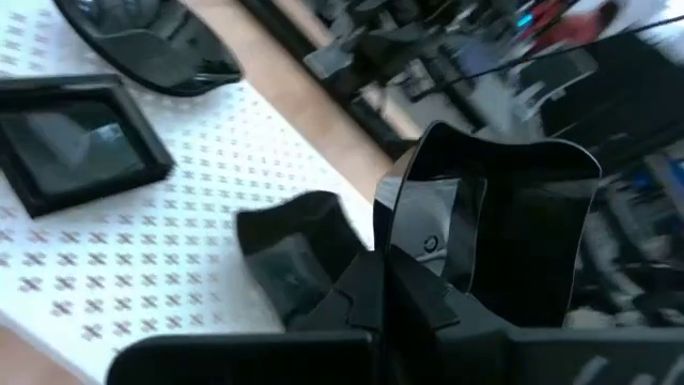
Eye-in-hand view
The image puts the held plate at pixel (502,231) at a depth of 0.147 meters.
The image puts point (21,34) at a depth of 0.195 meters.
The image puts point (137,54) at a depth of 0.208 meters.
